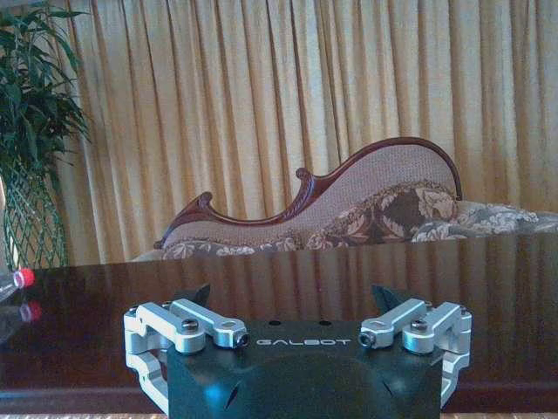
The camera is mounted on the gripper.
From the look of it, point (x=356, y=81) is 2.3 m from the camera.
The vector from point (x=166, y=153) to point (x=234, y=71) has a length of 0.8 m.
For point (x=540, y=222) versus point (x=300, y=162), the deeper object is point (x=300, y=162).
